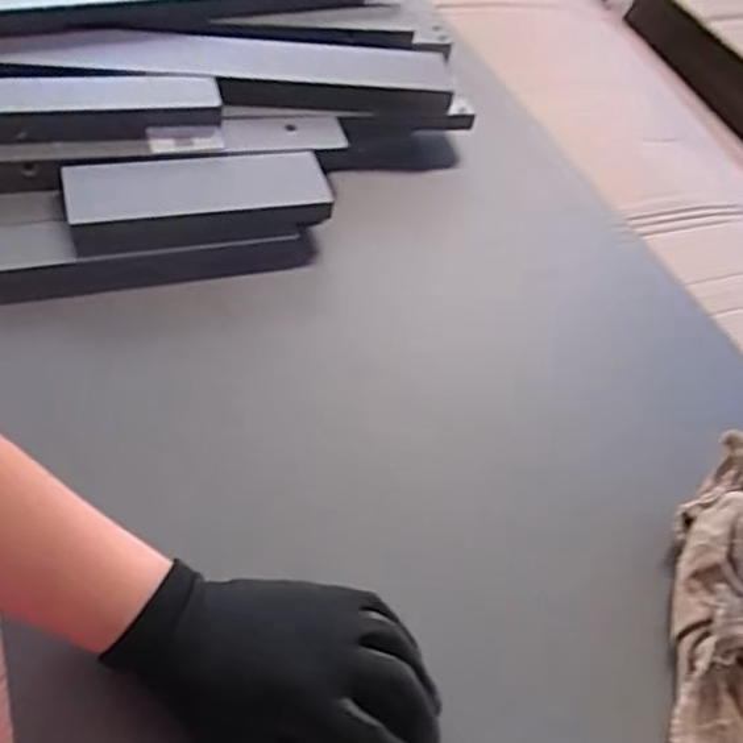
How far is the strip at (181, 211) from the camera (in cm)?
60.6
